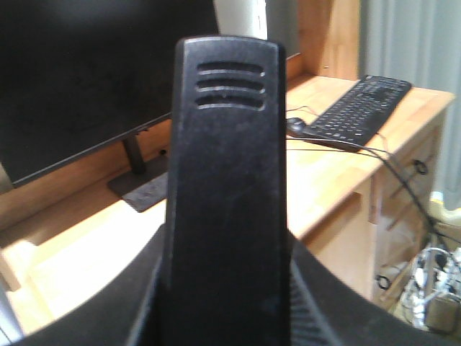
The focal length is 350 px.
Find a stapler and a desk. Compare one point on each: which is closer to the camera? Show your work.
Stapler: at (227, 181), depth ≈ 8.7 cm
Desk: at (87, 252), depth ≈ 67.2 cm
Comparison: 8.7 < 67.2
Closer to the camera: stapler
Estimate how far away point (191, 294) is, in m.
0.074
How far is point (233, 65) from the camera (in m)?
0.093
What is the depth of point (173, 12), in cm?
73.7
